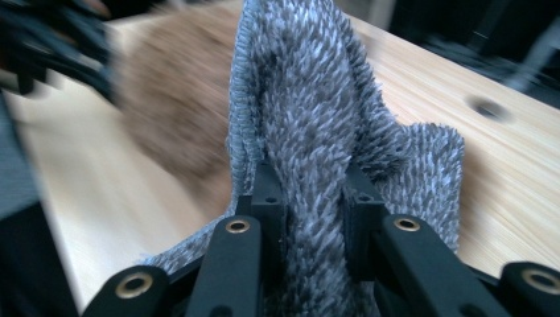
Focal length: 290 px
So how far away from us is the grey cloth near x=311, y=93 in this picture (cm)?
around 9.5cm

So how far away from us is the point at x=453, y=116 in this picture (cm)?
around 39.0cm

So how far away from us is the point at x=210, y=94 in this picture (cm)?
around 17.7cm

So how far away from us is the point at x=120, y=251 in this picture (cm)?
around 23.8cm

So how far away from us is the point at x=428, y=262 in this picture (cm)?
around 5.7cm

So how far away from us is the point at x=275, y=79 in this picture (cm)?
around 10.0cm

